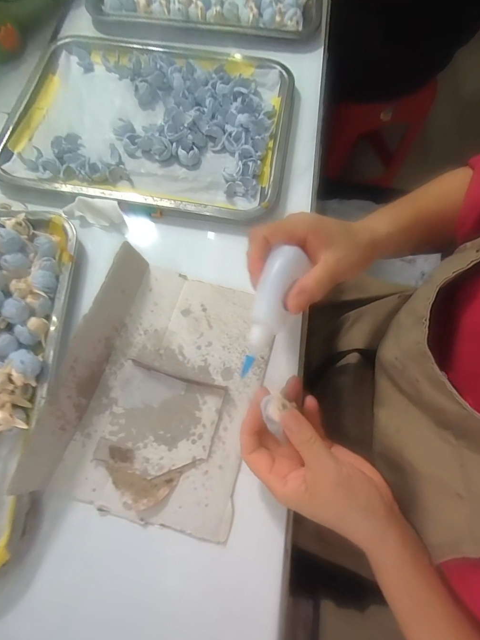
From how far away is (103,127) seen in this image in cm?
39.1

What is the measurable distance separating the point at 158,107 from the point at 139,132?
0.182 ft

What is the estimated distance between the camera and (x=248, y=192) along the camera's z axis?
368mm

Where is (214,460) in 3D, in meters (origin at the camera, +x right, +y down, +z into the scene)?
(-0.024, 0.130, 0.285)

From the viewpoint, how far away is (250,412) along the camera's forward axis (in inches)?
10.37

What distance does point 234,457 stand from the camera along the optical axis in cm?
28.7

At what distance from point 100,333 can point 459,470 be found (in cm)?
30.3

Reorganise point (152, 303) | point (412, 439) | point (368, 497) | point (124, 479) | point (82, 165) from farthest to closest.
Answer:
point (82, 165)
point (152, 303)
point (124, 479)
point (412, 439)
point (368, 497)

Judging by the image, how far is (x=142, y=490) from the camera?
273 mm

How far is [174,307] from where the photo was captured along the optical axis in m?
0.33

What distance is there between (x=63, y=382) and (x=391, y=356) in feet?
0.91

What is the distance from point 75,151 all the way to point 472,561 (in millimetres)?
528

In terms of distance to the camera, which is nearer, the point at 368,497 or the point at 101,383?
the point at 368,497

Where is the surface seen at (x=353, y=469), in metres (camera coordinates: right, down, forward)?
(0.083, 0.109, 0.229)

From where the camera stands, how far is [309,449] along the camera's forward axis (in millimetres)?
233

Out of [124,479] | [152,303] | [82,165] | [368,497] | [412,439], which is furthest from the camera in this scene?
[82,165]

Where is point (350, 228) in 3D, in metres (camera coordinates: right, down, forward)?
(0.091, -0.076, 0.257)

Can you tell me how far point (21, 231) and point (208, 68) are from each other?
1.095ft

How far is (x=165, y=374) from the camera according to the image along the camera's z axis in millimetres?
307

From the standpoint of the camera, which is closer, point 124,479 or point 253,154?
point 124,479

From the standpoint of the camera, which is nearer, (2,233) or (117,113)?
(2,233)

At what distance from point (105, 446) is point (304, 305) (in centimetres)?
22.0

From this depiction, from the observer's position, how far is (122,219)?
350 millimetres
